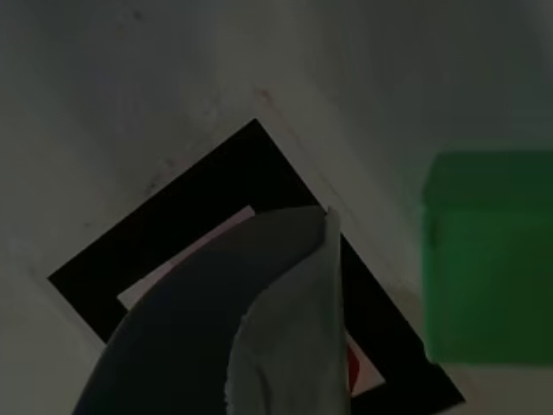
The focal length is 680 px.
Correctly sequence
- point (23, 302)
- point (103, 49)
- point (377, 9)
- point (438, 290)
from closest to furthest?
1. point (438, 290)
2. point (377, 9)
3. point (103, 49)
4. point (23, 302)

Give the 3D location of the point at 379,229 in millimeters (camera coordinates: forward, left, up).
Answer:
(190, -29, -6)

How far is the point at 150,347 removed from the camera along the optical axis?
0.085m

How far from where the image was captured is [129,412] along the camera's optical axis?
76 millimetres

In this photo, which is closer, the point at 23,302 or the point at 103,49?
the point at 103,49

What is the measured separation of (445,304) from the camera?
0.485 ft

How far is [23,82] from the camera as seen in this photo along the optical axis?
210mm

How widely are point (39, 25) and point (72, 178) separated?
0.147ft

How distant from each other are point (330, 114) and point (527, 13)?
0.054 meters

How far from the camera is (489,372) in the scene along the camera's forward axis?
0.196m

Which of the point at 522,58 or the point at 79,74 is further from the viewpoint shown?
the point at 79,74

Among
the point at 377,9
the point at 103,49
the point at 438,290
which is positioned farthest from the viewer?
the point at 103,49

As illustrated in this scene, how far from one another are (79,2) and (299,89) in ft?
0.212

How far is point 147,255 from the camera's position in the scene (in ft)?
0.717

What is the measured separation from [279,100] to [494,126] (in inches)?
2.23

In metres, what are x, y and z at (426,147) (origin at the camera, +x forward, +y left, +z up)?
(0.178, -0.039, 0.016)

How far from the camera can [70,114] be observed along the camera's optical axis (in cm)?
20.8

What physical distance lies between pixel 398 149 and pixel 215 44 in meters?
0.056

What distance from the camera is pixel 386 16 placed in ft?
0.557

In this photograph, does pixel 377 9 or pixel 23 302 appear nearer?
pixel 377 9

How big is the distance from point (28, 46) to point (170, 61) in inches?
1.71

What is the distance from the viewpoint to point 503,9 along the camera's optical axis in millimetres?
161

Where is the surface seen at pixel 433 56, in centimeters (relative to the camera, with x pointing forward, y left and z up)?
(17.0, -3.9, 3.7)
